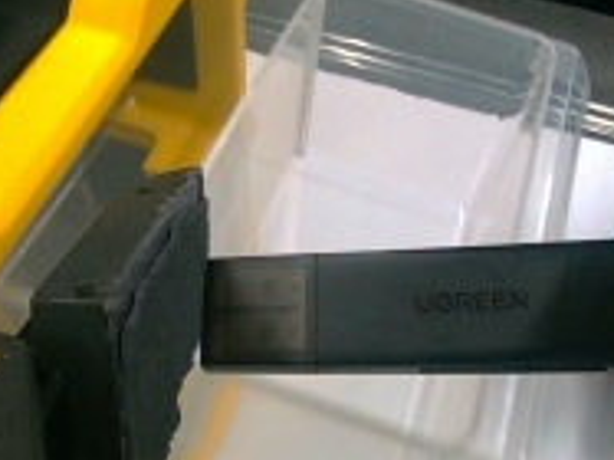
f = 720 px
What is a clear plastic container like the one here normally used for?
Storing or holding things.
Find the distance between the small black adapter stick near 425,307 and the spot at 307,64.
about 140 mm
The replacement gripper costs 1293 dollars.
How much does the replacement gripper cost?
The replacement gripper costs 1293 dollars.
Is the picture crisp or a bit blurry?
A bit blurry.
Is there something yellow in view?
Yes, there is.
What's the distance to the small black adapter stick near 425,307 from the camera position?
about 91 mm
